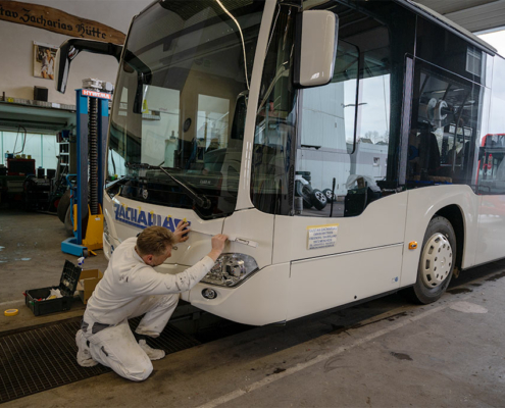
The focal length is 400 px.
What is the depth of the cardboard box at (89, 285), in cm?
416.4
